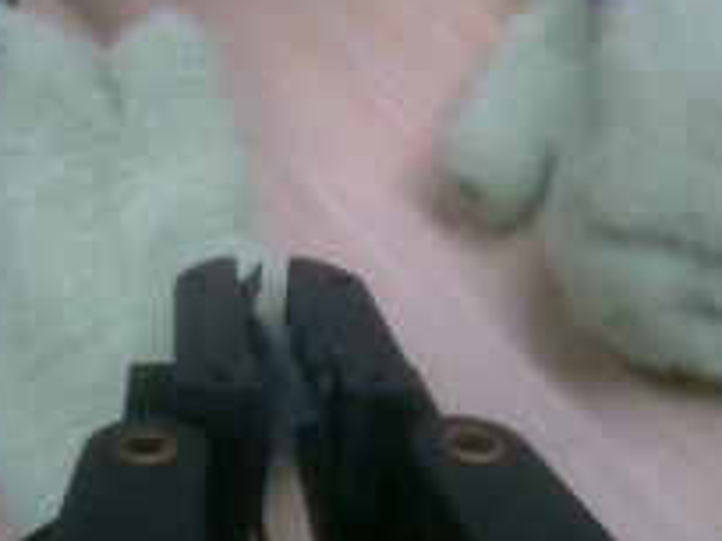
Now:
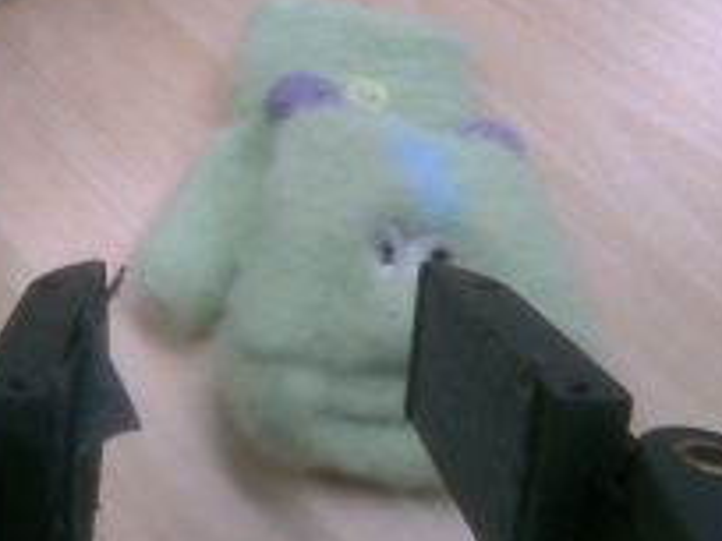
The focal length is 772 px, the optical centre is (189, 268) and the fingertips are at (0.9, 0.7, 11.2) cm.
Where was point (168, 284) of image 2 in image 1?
[481, 167]
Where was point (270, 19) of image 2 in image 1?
out of view
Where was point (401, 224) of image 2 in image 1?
out of view
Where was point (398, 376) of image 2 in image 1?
out of view
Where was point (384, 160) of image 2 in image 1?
out of view
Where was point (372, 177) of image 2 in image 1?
out of view
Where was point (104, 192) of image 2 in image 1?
[385, 84]
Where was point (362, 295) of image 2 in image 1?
out of view
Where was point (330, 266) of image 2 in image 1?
[700, 138]
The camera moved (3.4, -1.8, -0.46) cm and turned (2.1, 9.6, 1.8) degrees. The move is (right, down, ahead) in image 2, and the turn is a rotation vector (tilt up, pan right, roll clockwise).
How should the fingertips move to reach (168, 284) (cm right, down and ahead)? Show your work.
In image 1: (481, 167)
Lens distortion: small
Corrected for the turn = (481, 167) rotated by (-2.1, -9.6, -1.8) degrees = (337, 193)
Parallax in x = 337 - 168 = 169 px
Pixels from centre = 337 - 189 = 148 px
Depth = (focal length · move right - pixels from centre · move ahead) / parallax = (772 · 3.4 - 148 · (-0.46)) / 169 = (2624.8 - (-68.08)) / 169 = 2692.88 / 169 = 15.9 cm
Right of the camera = (x - centre x) · depth / focal length = (168 - 189) · 15.9 / 772 = -0.4 cm
Down from the camera = (y - centre y) · depth / focal length = (284 - 268) · 15.9 / 772 = 0.3 cm
Offset = (right, down, depth) - fingertips = (-0.4, 0.3, 15.9) - (0.9, 0.7, 11.2) = (-1.3, -0.4, 4.7) cm
If I closed now, would that point be between the fingertips? no
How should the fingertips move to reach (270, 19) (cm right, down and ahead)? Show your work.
In image 1: out of view, so can't triangulate
Depth by eye ≈ 18.5 cm
Right of the camera = (x - centre x) · depth / focal length = (270 - 189) · 18.5 / 772 = 1.9 cm
Down from the camera = (y - centre y) · depth / focal length = (19 - 268) · 18.5 / 772 = -6.0 cm
Offset = (right, down, depth) - fingertips = (1.9, -6.0, 18.5) - (0.9, 0.7, 11.2) = (1.0, -6.7, 7.3) cm
If I closed now, would that point be between the fingertips? no
